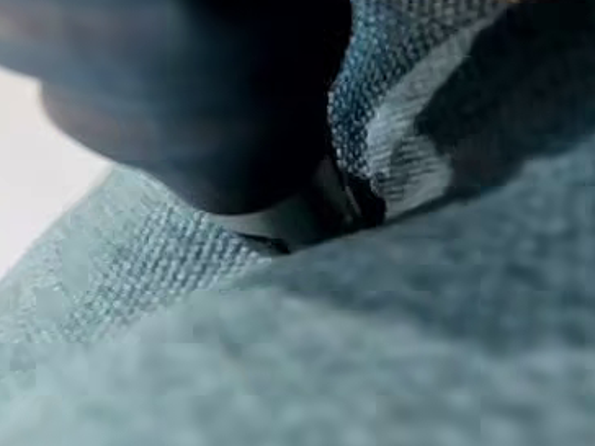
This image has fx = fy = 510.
**Question:** How far off is the spot at (82, 252) from whoever took this picture? Roughly is fine. Answer in a sentence.
**Answer:** The spot at (82, 252) has a depth from the camera of 0.12 m.

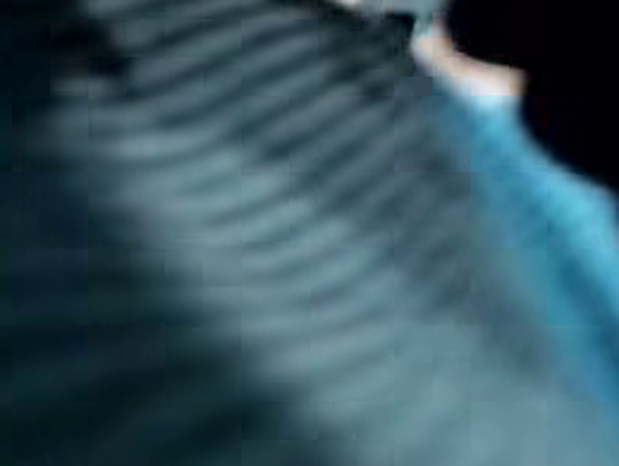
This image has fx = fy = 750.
**Question:** How far off is the spot at (479, 249) from whoever took this picture? Roughly is fine. Answer in a sentence.
**Answer:** The spot at (479, 249) has a depth from the camera of 0.05 m.

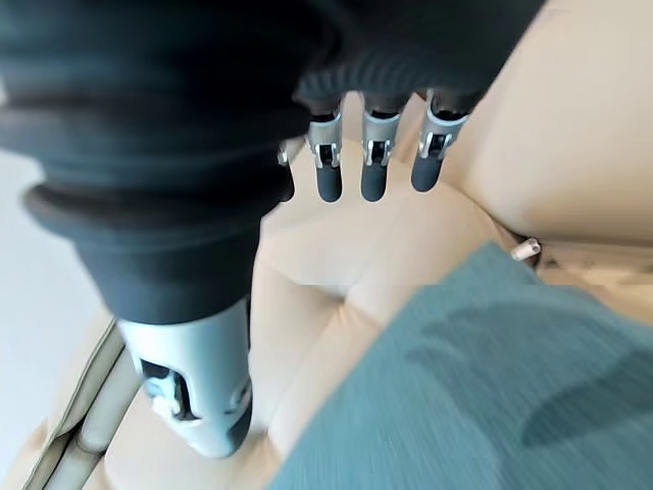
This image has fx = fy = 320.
**Question:** How far off is the spot at (470, 366) from whoever took this picture? Roughly is fine. Answer in a sentence.
**Answer:** The spot at (470, 366) has a depth from the camera of 0.19 m.

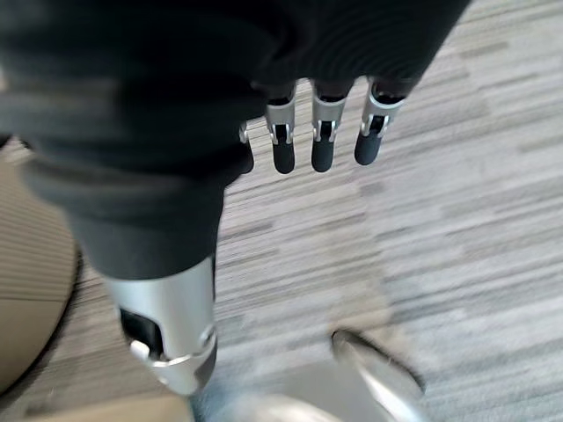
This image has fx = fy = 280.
**Question:** How far off is the spot at (93, 312) from whoever took this picture? Roughly is fine. Answer in a sentence.
**Answer:** The spot at (93, 312) has a depth from the camera of 0.65 m.

